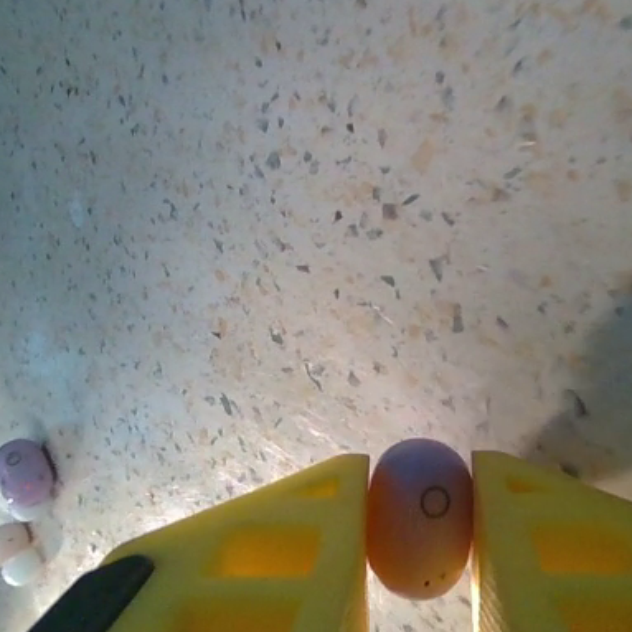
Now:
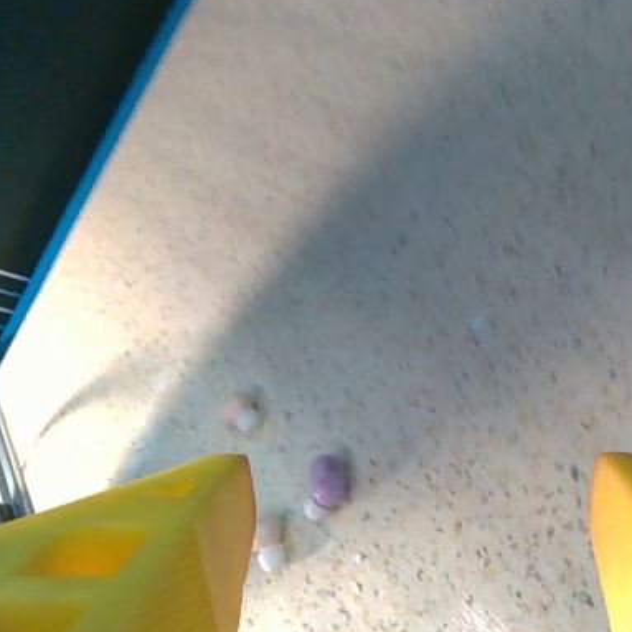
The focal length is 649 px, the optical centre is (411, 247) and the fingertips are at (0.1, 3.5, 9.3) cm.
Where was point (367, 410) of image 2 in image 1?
[34, 367]
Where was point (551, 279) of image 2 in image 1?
[120, 118]
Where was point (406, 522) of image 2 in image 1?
[111, 500]
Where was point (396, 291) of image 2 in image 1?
[0, 196]
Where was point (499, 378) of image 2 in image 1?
[120, 289]
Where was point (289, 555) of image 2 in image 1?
[43, 555]
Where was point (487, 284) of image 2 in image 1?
[68, 153]
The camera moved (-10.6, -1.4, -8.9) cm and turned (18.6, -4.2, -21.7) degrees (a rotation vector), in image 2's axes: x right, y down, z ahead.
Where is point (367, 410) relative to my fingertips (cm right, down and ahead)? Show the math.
Same point in image 1: (34, 367)
Lens distortion: small
Corrected for the turn = (34, 367) rotated by (-18.6, 4.2, 21.7) degrees = (10, 437)
Parallax in x = 10 − 367 = -357 px
Pixels from centre = 10 − 411 = -401 px
Depth = (focal length × move right − pixels from centre × move ahead) / parallax = (649 × (-10.6) − (-401) × (-8.9)) / (-357) = (-6879.4 − 3568.9) / (-357) = -10448.3 / (-357) = 29.3 cm
Right of the camera = (x − centre x) × depth / focal length = (367 − 411) × 29.3 / 649 = -2.0 cm
Down from the camera = (y − centre y) × depth / focal length = (410 − 247) × 29.3 / 649 = 7.4 cm
From the fingertips = (right, down, depth) − fingertips = (-2.0, 7.4, 29.3) − (0.1, 3.5, 9.3) = (-2.1, 3.9, 20.0) cm
Is that point where the fingertips would close? no
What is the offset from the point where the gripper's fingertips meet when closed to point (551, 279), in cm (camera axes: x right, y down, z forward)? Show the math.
Same point in image 1: (120, 118)
Lens distortion: small
Corrected for the turn = (120, 118) rotated by (-18.6, 4.2, 21.7) degrees = (209, 242)
Parallax in x = 209 − 551 = -342 px
Pixels from centre = 209 − 411 = -202 px
Depth = (focal length × move right − pixels from centre × move ahead) / parallax = (649 × (-10.6) − (-202) × (-8.9)) / (-342) = (-6879.4 − 1797.8) / (-342) = -8677.2 / (-342) = 25.4 cm
Right of the camera = (x − centre x) × depth / focal length = (551 − 411) × 25.4 / 649 = 5.5 cm
Down from the camera = (y − centre y) × depth / focal length = (279 − 247) × 25.4 / 649 = 1.3 cm
From the fingertips = (right, down, depth) − fingertips = (5.5, 1.3, 25.4) − (0.1, 3.5, 9.3) = (5.4, -2.2, 16.1) cm
Is that point where the fingertips would close? no
